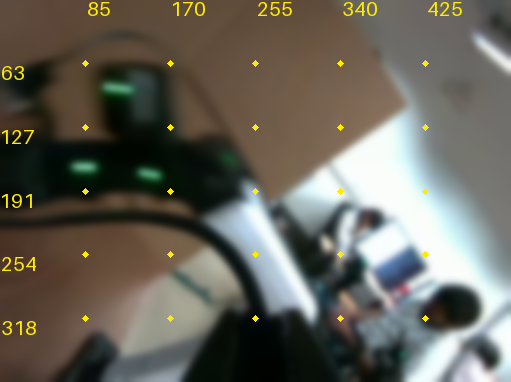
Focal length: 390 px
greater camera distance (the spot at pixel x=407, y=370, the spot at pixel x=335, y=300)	The spot at pixel x=335, y=300
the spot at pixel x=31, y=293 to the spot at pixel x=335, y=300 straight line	6.0 feet
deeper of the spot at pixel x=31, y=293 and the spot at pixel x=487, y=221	The spot at pixel x=487, y=221
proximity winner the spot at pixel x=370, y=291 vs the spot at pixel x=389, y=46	The spot at pixel x=370, y=291
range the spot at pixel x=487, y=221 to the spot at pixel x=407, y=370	8.5 feet
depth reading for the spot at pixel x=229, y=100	3.1 feet
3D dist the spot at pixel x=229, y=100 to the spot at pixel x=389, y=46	9.1 feet
